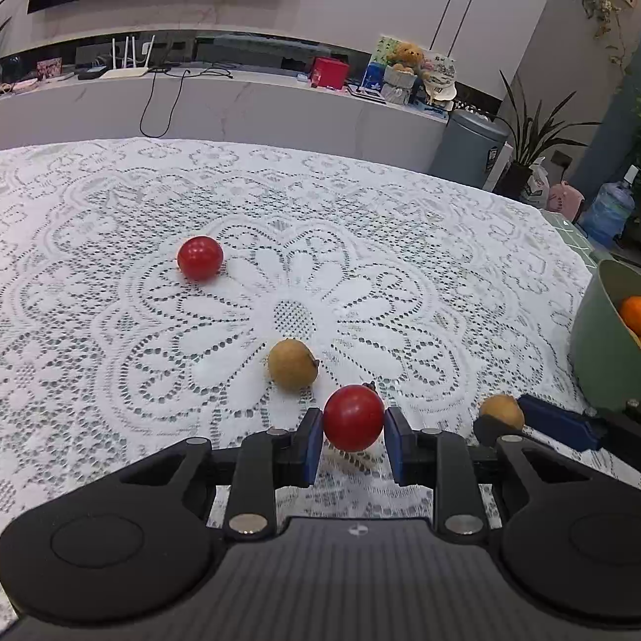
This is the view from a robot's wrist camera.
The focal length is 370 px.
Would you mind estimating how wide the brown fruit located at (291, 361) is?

Approximately 1.0 in.

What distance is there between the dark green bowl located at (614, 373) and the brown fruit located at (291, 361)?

The distance is about 8.9 in.

